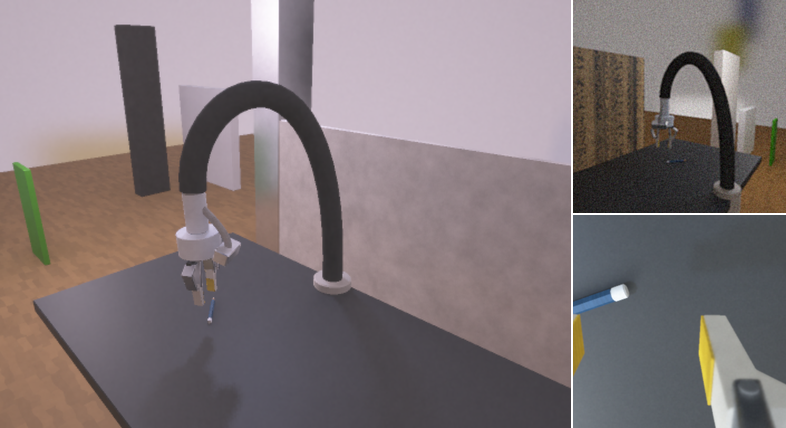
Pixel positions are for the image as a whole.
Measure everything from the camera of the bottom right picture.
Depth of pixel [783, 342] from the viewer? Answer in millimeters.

197 mm.

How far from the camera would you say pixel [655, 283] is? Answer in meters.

Maybe 0.175 m.

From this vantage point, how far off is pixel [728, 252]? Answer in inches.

Approximately 6.7 in.

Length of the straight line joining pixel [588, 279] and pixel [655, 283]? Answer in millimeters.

I get 42 mm.

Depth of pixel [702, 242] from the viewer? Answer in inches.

Roughly 6.5 in.

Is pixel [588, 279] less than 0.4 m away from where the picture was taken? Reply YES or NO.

YES.

